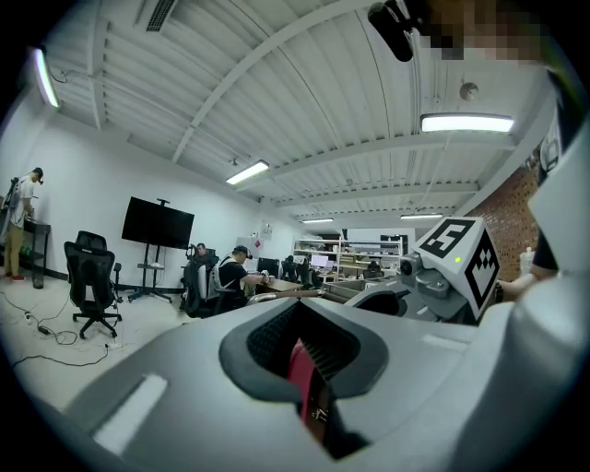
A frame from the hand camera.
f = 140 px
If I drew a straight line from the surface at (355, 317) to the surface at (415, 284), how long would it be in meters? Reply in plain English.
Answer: approx 0.117 m
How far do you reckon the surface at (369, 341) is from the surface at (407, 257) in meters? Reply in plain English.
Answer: 0.138 m
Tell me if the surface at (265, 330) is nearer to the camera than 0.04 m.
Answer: nope
